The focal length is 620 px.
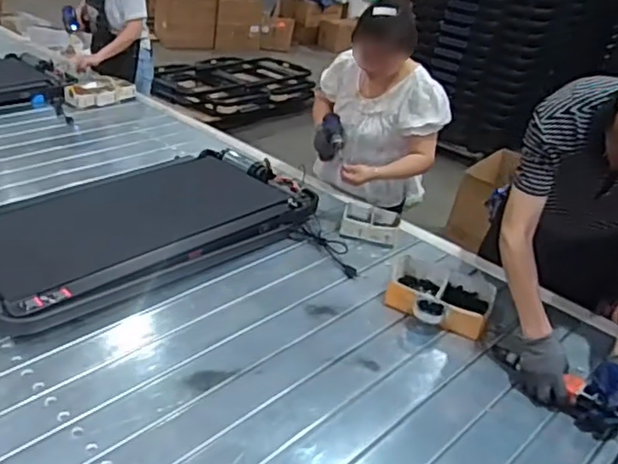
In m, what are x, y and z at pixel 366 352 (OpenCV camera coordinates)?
(0.133, 0.292, 1.540)

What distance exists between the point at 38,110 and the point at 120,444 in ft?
6.36

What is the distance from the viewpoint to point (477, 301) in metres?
1.81

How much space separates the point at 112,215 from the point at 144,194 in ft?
0.42

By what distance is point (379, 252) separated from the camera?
1.98 m

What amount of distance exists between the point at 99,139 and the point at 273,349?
5.019ft

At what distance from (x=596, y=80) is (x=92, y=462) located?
1.38m

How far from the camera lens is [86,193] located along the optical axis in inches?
72.61

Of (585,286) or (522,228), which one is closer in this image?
(522,228)

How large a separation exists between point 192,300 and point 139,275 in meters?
0.16

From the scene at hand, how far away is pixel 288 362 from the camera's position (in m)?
1.46

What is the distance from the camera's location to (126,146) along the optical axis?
2527 millimetres

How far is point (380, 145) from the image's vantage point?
2.20 m

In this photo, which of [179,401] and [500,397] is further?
[500,397]

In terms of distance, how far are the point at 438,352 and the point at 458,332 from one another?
12.1 cm

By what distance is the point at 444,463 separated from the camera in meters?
1.30

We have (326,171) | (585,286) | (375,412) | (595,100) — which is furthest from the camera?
(326,171)

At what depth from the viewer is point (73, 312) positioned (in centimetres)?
143.9

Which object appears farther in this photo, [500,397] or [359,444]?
[500,397]

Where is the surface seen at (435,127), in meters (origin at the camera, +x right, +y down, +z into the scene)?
(0.401, -0.337, 2.100)

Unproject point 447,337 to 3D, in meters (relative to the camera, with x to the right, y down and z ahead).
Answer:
(0.343, 0.269, 1.644)

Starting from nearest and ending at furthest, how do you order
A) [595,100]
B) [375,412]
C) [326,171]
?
[375,412]
[595,100]
[326,171]

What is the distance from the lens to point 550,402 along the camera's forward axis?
4.951 feet
